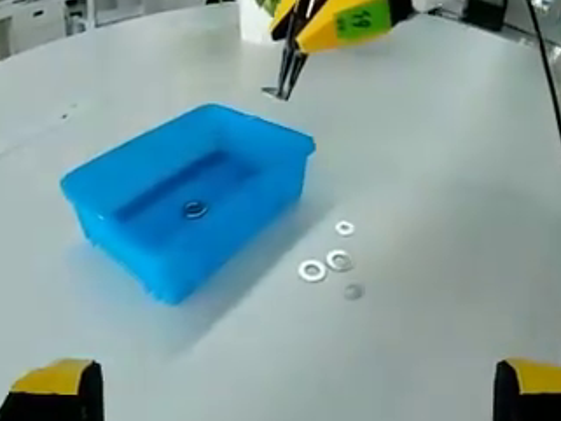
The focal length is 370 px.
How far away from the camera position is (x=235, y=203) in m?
0.232

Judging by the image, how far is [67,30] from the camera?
6.839 ft

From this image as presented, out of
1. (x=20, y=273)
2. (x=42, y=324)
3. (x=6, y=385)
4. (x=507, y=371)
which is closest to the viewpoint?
(x=507, y=371)

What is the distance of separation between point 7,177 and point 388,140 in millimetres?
433

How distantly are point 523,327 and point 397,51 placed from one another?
2.388 feet

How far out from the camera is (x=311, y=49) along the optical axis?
161 millimetres

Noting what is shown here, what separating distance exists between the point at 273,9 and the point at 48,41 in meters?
2.282

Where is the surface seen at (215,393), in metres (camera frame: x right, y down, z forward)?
(-0.035, 0.099, 0.180)

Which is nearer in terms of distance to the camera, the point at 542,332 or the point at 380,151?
the point at 542,332

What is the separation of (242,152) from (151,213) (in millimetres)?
104

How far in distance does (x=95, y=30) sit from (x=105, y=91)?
0.617 metres

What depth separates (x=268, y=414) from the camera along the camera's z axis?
17.2 cm

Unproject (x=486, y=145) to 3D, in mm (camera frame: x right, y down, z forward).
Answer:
(267, -83, 421)

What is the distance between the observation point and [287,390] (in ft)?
0.602

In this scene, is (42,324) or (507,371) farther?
(42,324)

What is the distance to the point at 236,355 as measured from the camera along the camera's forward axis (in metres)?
0.199

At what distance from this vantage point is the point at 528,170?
0.381 m

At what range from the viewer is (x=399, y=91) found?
1.788 feet

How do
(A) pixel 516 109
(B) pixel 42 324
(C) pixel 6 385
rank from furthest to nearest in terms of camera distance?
(A) pixel 516 109, (B) pixel 42 324, (C) pixel 6 385

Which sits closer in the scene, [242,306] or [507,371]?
[507,371]

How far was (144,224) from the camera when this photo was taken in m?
0.276

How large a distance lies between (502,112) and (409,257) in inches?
16.99

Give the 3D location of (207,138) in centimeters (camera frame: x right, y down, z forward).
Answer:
(-7.1, -6.8, 34.5)
